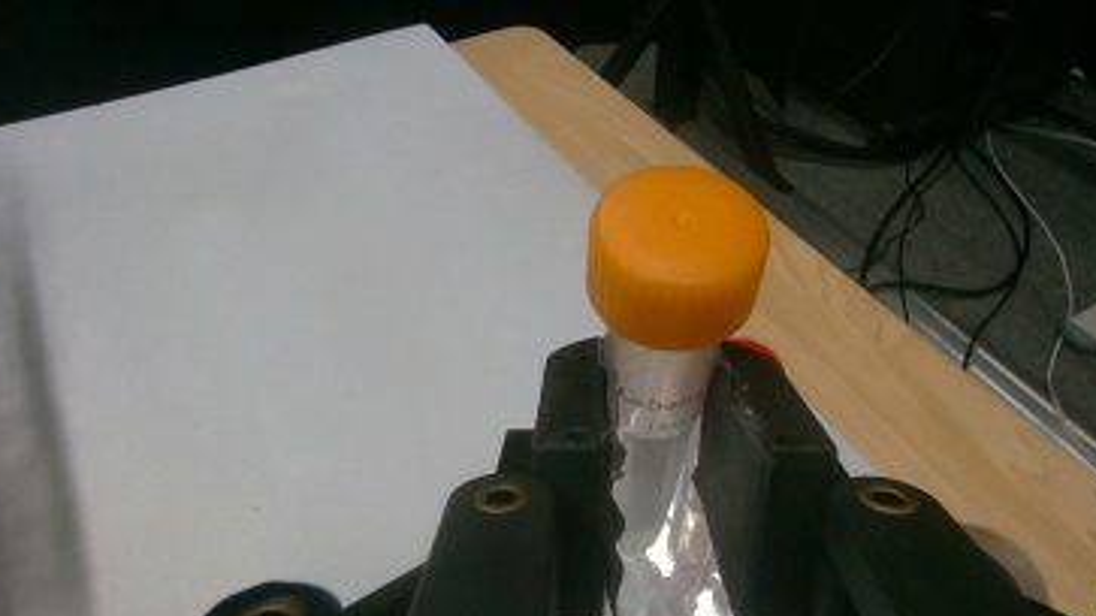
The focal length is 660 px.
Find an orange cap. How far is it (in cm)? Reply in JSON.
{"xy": [677, 240], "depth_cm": 6.2}
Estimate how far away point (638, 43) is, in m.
1.399
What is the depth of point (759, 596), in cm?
8.0
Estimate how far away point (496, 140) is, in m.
0.434
